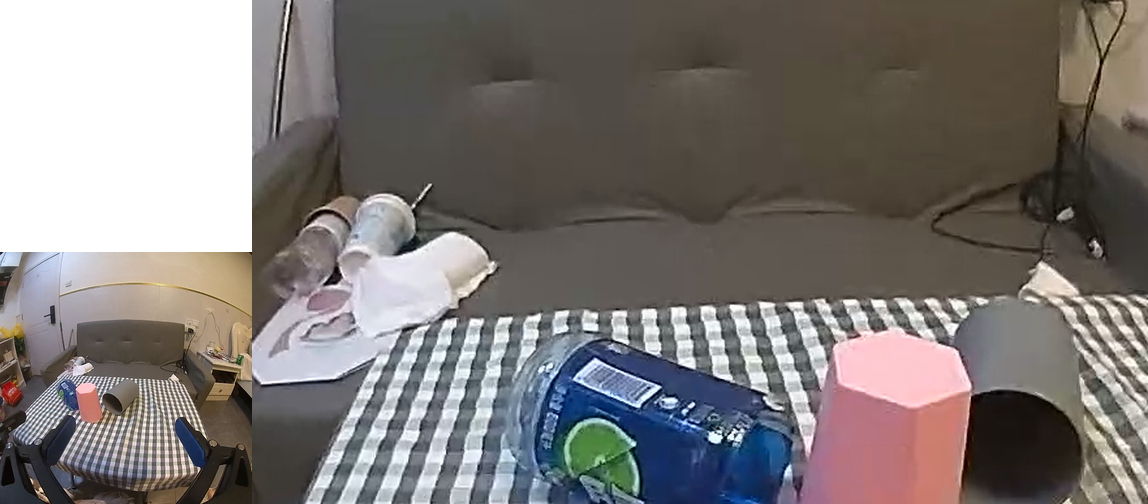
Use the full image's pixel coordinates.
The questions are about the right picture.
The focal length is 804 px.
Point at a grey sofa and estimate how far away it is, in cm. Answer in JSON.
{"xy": [690, 88], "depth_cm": 114.4}
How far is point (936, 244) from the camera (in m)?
1.118
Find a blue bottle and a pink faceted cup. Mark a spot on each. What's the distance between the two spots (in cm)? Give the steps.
Blue bottle: pixel (657, 442), depth ~ 30.7 cm
Pink faceted cup: pixel (881, 473), depth ~ 27.1 cm
Offset in the image plane ~ 8.0 cm
Depth offset = 30.7 - 27.1 = 3.6 cm
Total distance = sqrt(offset in the image plane**2 + depth offset**2) = sqrt(8.0**2 + 3.6**2) = 8.8 cm
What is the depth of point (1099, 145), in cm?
110.0
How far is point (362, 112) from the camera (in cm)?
112.4
